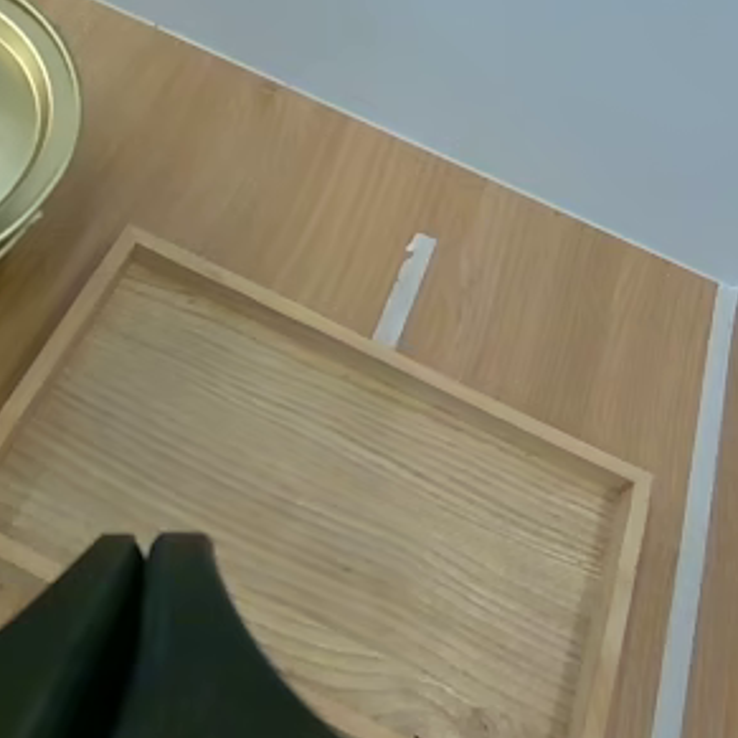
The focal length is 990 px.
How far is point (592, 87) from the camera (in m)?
0.47
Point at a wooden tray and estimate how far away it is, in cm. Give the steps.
Location: (427, 554)
Edge pixels: (33, 363), (615, 674)
Size in pixels = sqrt((615 - 33)^2 + (674 - 363)^2) = 660 px
Real size: about 26.0 cm
Depth = focal length * real size / size in pixels = 990 * 26.0 / 660 = 39.0 cm
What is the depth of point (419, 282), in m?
0.49
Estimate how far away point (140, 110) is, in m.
0.52
